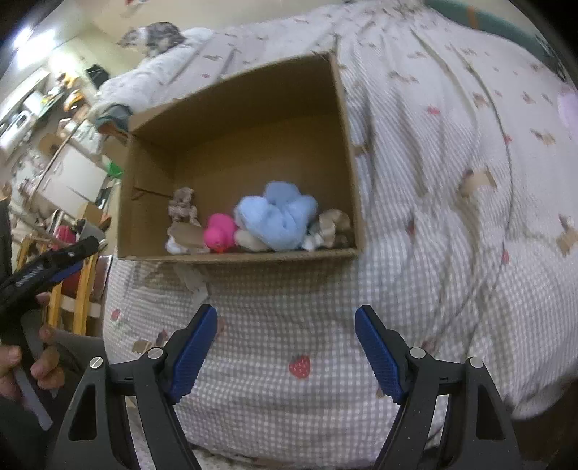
Query: I need to know which of pixel 290,255 and pixel 222,325 is farther from the camera. Reply in plain English.
Result: Pixel 222,325 is the farther one.
Query: distance camera the blue scrunchie located at 280,217
Reply in plain English.
Result: 197 millimeters.
Query: Say which is more distant from the camera: pixel 101,255 or pixel 208,375. Reply in plain English.
Result: Pixel 101,255 lies farther out.
Query: Between pixel 413,357 and pixel 339,270, which is further from where the shot was taken? Reply in plain English.
Result: Pixel 339,270, it's more distant.
Query: Depth estimate for pixel 355,124, please. Reply in plain English.
Result: 285 millimeters from the camera.
Query: Distance of pixel 339,270 relative to the blue scrunchie located at 280,217? Reply in plain English.
Result: They're about 73 millimeters apart.
